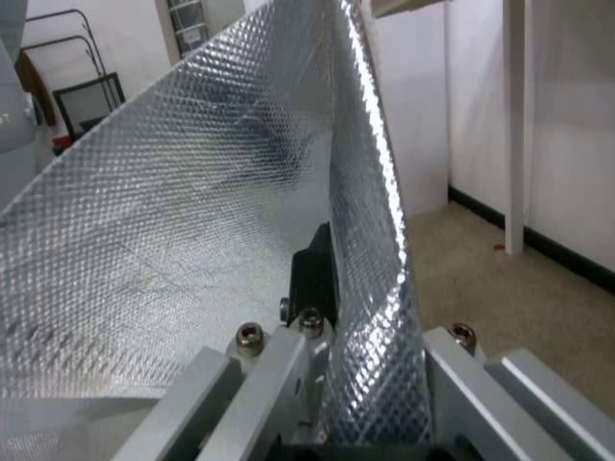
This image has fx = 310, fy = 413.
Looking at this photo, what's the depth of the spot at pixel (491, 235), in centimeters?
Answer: 120.4 cm
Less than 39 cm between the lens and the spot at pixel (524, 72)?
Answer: no
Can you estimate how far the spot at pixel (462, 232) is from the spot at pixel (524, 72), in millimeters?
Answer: 505 mm
